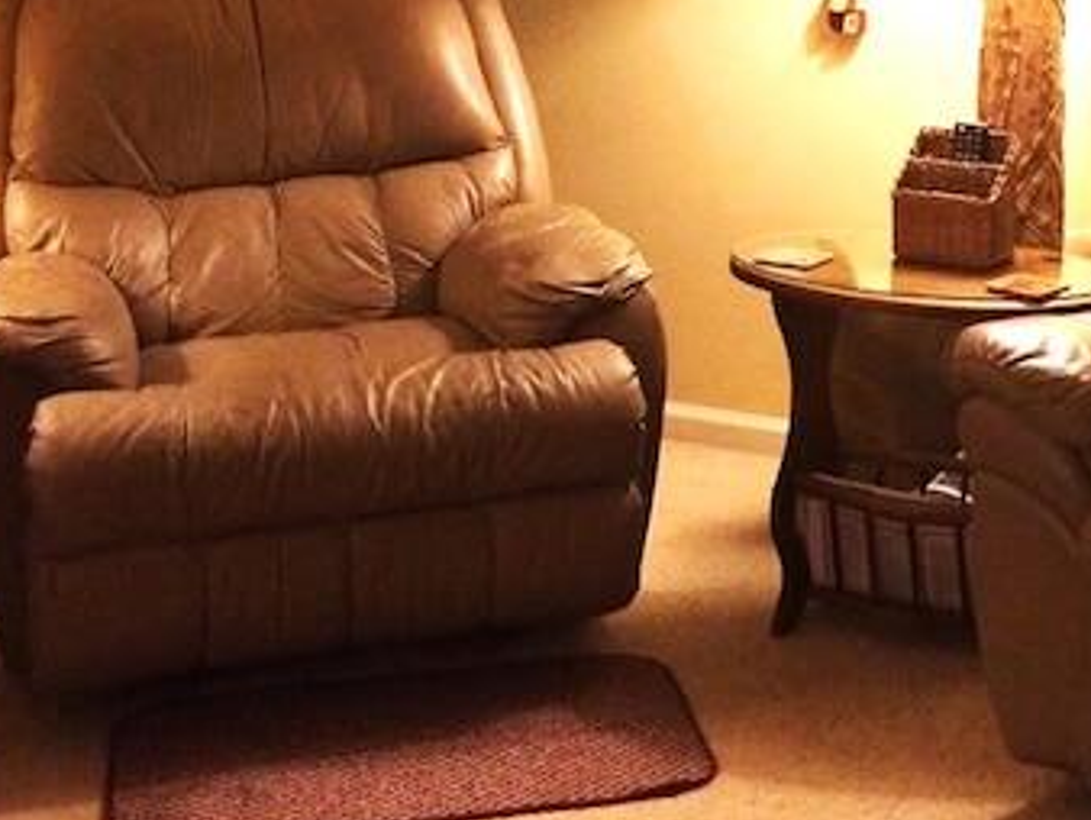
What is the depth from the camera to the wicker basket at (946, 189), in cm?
346.5
